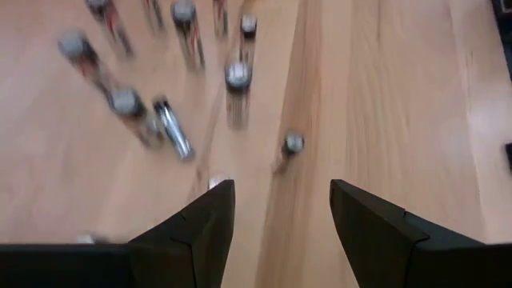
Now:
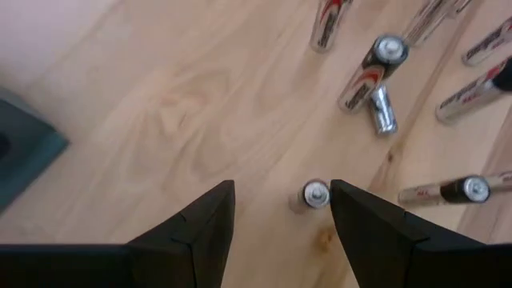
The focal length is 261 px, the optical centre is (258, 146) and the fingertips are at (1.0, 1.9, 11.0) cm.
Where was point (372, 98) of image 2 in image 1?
[165, 130]
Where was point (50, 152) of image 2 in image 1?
out of view
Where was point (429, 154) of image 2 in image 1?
[230, 159]
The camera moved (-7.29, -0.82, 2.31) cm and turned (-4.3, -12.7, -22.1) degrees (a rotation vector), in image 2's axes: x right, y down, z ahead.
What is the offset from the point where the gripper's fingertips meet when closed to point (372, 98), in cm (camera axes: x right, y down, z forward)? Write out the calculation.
In image 1: (165, 130)
Lens distortion: small
Corrected for the turn = (165, 130) rotated by (4.3, 12.7, 22.1) degrees = (240, 90)
Parallax in x = 240 - 372 = -132 px
Pixels from centre = 240 - 258 = -18 px
Depth = (focal length · move right - pixels from centre · move ahead) / parallax = (261 · (-7.29) - (-18) · 2.31) / (-132) = (-1902.69 - (-41.58)) / (-132) = -1861.11 / (-132) = 14.1 cm
Right of the camera = (x - centre x) · depth / focal length = (372 - 258) · 14.1 / 261 = 6.2 cm
Down from the camera = (y - centre y) · depth / focal length = (98 - 146) · 14.1 / 261 = -2.6 cm
Offset = (right, down, depth) - fingertips = (6.2, -2.6, 14.1) - (1.0, 1.9, 11.0) = (5.2, -4.5, 3.1) cm
Is that point where the fingertips would close? no
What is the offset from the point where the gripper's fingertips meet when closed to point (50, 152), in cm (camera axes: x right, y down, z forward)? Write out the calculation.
In image 1: out of view, so can't triangulate
Depth ≈ 13.8 cm
Right of the camera ≈ -11.2 cm
Down from the camera ≈ 0.3 cm
Offset = (right, down, depth) - fingertips = (-11.2, 0.3, 13.8) - (1.0, 1.9, 11.0) = (-12.2, -1.6, 2.8) cm
Is that point where the fingertips would close? no
